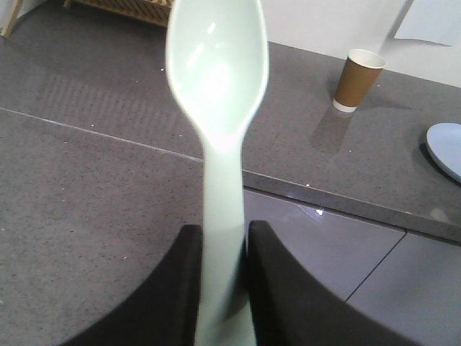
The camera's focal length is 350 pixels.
The true width of the cup @ (364, 65) is 2.8 inches.
The estimated depth of the cup @ (364, 65) from the camera is 33.4 inches.
The camera is separated from the spoon @ (217, 41) by 5.7 inches.
